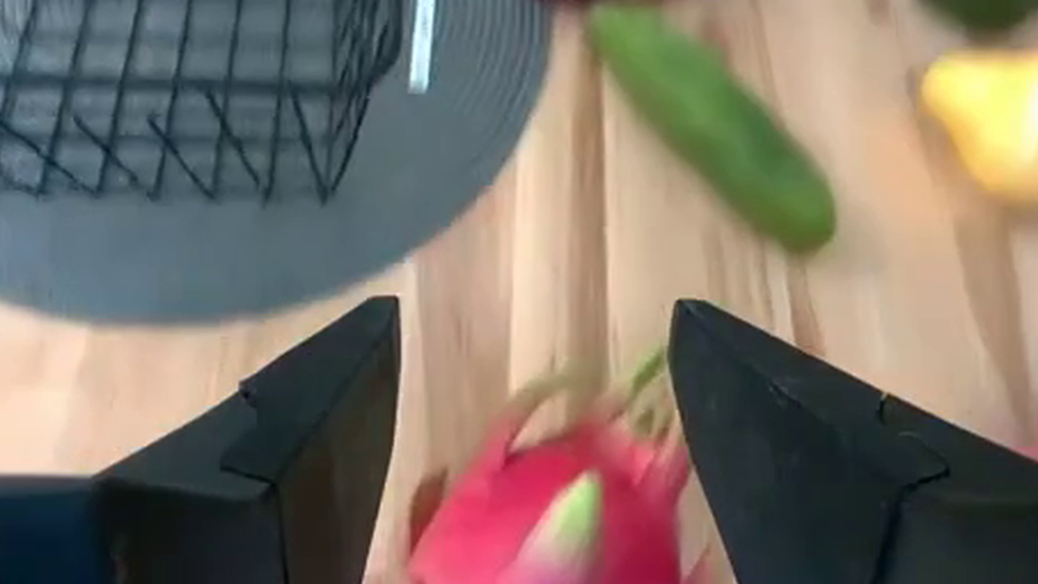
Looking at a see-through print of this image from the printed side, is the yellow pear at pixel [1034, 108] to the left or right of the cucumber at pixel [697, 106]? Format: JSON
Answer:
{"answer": "right"}
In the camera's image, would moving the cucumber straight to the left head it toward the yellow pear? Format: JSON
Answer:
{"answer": "no"}
